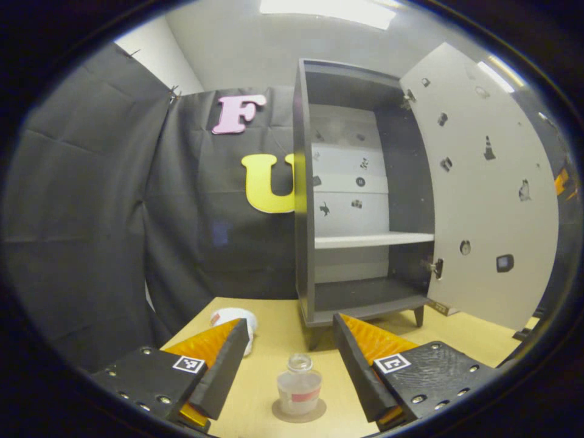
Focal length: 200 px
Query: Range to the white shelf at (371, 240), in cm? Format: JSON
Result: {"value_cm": 41.8}
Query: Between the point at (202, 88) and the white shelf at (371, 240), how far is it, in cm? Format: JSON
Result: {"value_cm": 293.5}
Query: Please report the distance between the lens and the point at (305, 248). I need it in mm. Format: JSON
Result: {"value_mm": 430}
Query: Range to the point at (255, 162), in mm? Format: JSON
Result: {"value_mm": 876}
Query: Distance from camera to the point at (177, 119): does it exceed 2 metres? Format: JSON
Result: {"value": false}
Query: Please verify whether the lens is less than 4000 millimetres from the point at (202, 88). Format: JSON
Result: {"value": true}
